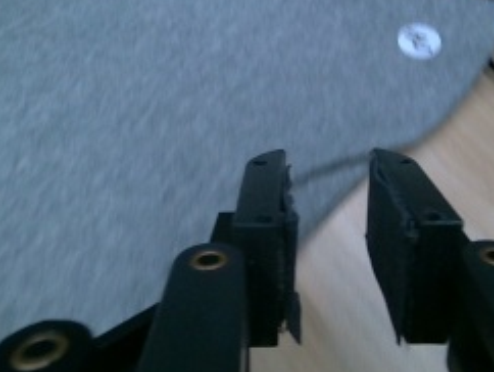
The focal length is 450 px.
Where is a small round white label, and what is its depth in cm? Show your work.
Pixel: (419, 41)
Edge pixels: (399, 40), (439, 40)
Size in the image = 439 - 399 = 40 px
Actual size ~ 1.8 cm
Distance = focal length * actual size / size in the image = 450 * 1.8 / 40 = 20.2 cm
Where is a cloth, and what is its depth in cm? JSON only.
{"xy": [107, 50], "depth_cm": 17.9}
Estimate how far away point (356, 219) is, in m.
0.149
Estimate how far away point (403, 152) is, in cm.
16.5
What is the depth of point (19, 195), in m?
0.145
